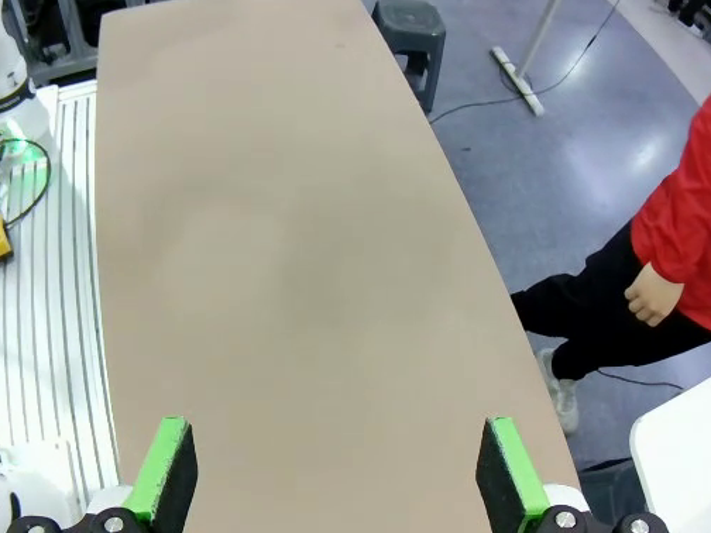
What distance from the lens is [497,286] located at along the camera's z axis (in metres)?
0.775

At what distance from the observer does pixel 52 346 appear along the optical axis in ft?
2.451

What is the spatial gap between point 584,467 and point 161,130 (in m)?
1.641

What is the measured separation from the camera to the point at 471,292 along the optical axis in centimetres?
76.2

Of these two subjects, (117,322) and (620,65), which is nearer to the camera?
(117,322)

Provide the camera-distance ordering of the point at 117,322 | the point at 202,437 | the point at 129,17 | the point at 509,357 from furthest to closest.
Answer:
the point at 129,17, the point at 509,357, the point at 117,322, the point at 202,437

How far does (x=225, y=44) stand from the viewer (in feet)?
3.140

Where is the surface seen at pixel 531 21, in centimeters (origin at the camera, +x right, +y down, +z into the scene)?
(112.6, -155.7, 286.2)

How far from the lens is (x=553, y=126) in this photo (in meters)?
2.365

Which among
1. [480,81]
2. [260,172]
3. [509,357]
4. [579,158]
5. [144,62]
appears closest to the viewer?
[509,357]

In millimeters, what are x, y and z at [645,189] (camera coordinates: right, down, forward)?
(1460, -403, 2271)

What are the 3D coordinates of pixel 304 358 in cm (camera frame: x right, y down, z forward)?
(-6.8, 12.3, 67.1)

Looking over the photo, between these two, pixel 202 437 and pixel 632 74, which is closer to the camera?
pixel 202 437

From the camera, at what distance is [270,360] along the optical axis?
0.662 m

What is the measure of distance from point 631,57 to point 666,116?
55.5 cm

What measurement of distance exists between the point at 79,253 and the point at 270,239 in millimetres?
385

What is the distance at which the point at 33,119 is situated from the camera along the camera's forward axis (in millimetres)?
894

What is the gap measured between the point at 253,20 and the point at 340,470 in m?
0.912

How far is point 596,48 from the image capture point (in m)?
2.850

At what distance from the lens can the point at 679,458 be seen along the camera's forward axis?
27.00 inches

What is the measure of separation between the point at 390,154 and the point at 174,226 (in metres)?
0.381

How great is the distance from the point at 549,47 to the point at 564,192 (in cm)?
117.0

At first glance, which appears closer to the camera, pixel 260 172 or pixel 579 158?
pixel 260 172
